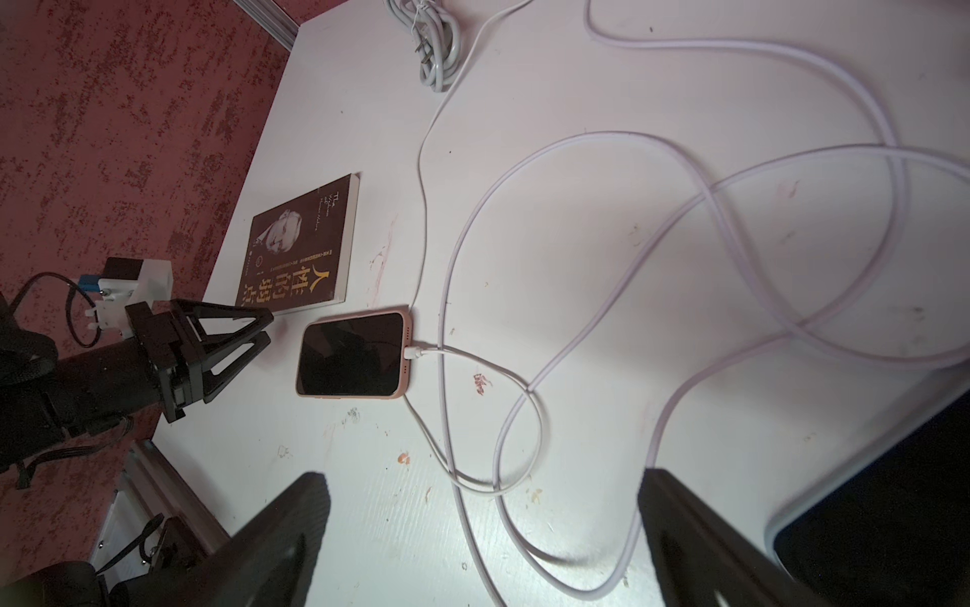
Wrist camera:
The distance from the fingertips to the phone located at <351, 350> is 271 millimetres.
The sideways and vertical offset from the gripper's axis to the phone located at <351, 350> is 128 millimetres to the left and 104 millimetres down.
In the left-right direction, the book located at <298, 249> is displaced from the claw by 229 millimetres to the left.
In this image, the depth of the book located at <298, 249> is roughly 424 millimetres.
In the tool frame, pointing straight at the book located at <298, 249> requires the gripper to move down.
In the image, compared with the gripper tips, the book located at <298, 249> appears higher.
